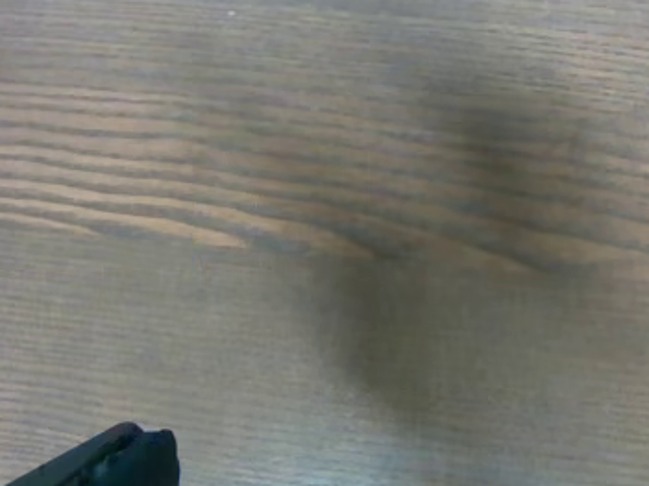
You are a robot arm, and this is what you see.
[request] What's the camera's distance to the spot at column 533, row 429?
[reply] The depth is 9.8 inches.
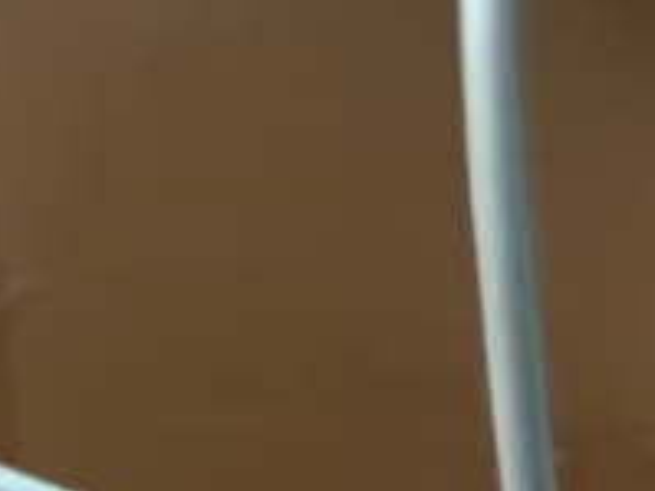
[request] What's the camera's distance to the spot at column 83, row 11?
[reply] The depth is 33.6 inches.
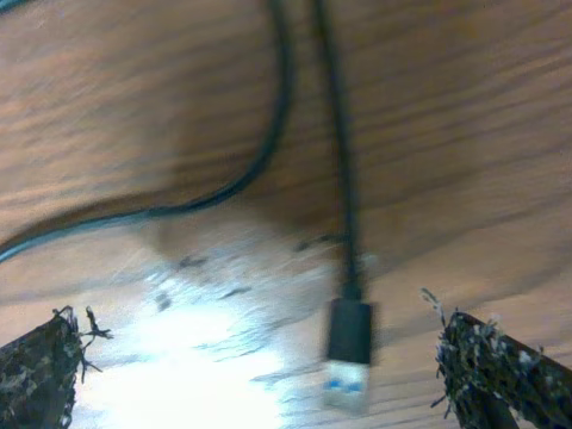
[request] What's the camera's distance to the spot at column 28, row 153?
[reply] The depth is 5.3 inches.
